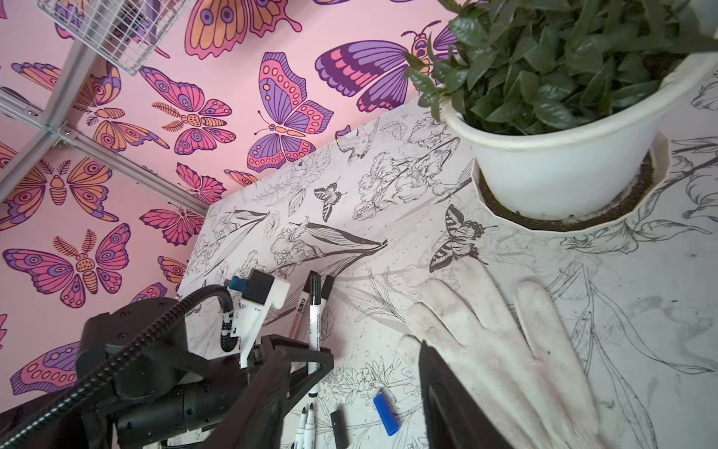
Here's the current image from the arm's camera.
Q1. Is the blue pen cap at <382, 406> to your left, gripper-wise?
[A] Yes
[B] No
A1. [B] No

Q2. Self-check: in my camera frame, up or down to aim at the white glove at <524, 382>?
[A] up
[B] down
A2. [B] down

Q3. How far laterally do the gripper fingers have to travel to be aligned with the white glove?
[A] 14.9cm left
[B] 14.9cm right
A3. [B] 14.9cm right

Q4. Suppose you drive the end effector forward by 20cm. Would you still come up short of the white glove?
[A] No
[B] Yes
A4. [A] No

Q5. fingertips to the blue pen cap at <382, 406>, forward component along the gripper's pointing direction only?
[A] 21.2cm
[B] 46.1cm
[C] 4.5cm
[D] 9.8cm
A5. [D] 9.8cm

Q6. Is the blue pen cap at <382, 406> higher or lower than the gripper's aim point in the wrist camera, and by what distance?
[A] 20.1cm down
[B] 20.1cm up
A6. [A] 20.1cm down

